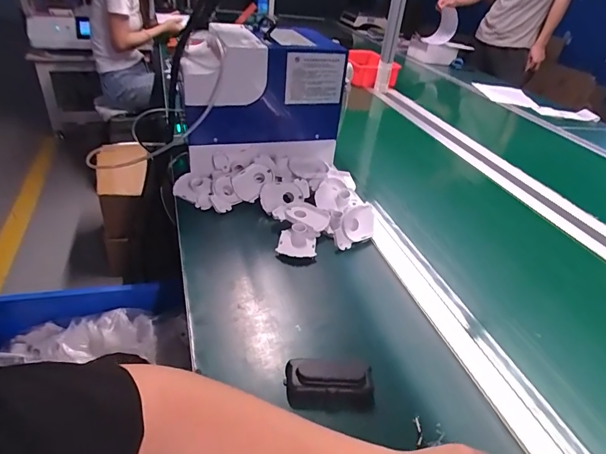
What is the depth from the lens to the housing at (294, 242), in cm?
72.3
